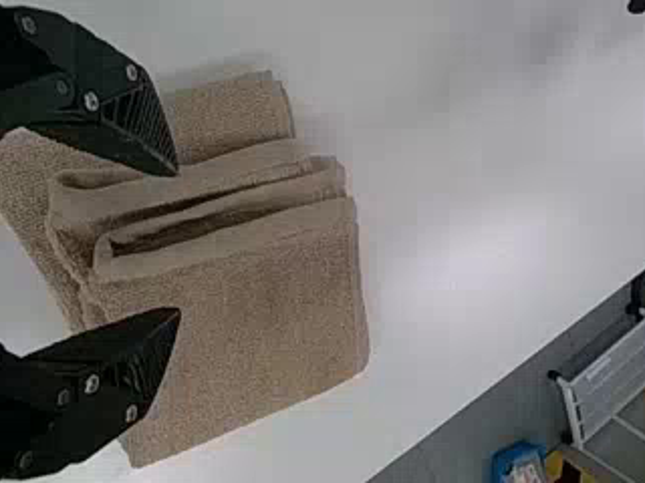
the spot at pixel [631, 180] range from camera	459 mm
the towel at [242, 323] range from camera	293 mm
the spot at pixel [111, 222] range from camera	248 mm
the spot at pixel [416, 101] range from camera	340 mm
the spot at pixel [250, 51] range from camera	285 mm
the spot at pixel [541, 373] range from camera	1785 mm
